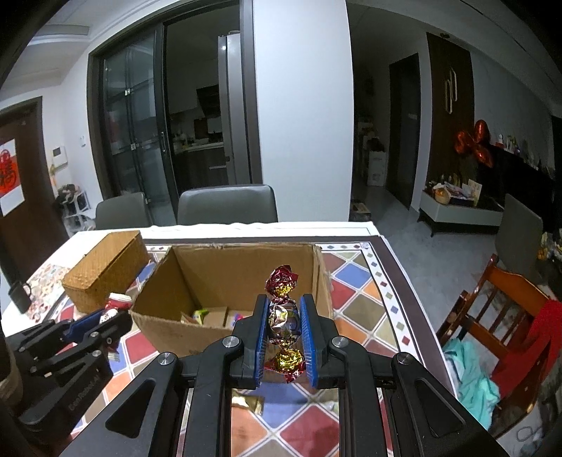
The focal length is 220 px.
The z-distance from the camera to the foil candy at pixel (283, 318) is 102 millimeters.
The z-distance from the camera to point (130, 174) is 1478 millimeters.
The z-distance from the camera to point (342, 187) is 1368 millimeters.
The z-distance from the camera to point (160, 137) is 1292 millimeters.
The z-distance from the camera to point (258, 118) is 1161 millimeters.
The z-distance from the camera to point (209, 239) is 630 millimeters.
